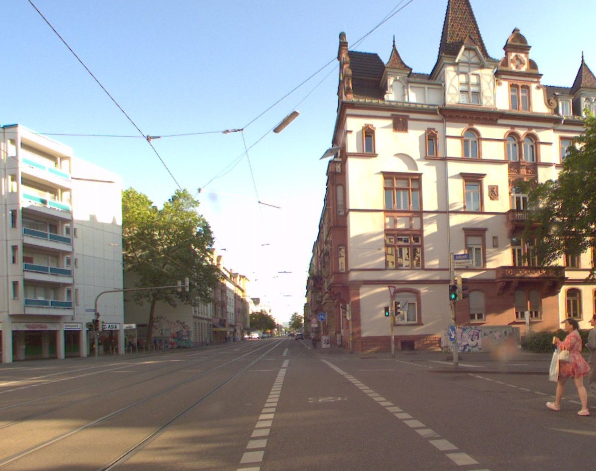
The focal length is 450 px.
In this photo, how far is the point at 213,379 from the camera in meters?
16.2

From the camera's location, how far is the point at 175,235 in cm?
5856

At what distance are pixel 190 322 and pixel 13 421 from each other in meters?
56.9

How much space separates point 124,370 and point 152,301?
44.0 meters

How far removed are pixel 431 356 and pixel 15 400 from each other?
18.6 metres

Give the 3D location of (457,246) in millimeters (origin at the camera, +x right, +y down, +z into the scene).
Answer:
(11351, 599, 31113)

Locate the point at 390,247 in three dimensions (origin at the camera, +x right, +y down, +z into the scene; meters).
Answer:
(6.59, 0.70, 31.56)

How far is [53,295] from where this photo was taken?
44.9 m

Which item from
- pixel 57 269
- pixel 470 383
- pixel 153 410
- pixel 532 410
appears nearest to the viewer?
pixel 532 410

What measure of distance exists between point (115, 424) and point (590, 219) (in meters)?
21.9

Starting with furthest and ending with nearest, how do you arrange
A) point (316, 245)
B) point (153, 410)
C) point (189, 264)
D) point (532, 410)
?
point (316, 245) > point (189, 264) > point (153, 410) > point (532, 410)

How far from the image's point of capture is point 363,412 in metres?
7.86

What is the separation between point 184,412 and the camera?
9.38 metres

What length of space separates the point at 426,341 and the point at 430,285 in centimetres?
394

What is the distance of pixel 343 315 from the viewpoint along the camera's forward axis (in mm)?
35736

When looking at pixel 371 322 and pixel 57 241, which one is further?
pixel 57 241

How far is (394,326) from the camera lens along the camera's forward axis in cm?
3014

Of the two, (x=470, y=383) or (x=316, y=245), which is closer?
(x=470, y=383)

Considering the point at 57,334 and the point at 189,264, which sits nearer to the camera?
the point at 57,334

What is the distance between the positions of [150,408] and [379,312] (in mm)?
22055

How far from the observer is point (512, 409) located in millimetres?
7341

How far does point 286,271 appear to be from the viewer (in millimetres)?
56904

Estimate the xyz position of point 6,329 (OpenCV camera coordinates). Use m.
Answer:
(-21.92, 7.57, 40.08)
